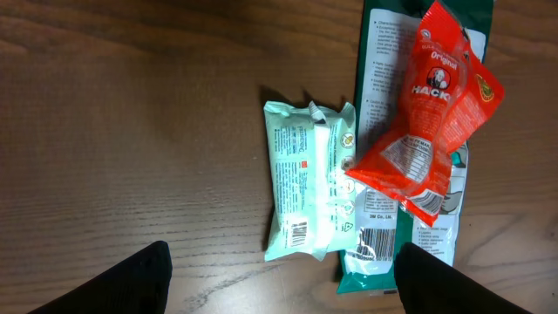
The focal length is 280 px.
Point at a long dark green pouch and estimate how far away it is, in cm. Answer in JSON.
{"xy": [388, 228], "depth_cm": 26.4}
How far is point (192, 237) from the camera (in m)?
0.231
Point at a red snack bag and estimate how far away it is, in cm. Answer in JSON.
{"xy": [452, 92], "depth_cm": 21.2}
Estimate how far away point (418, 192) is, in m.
0.224
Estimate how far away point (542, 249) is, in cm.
35.9
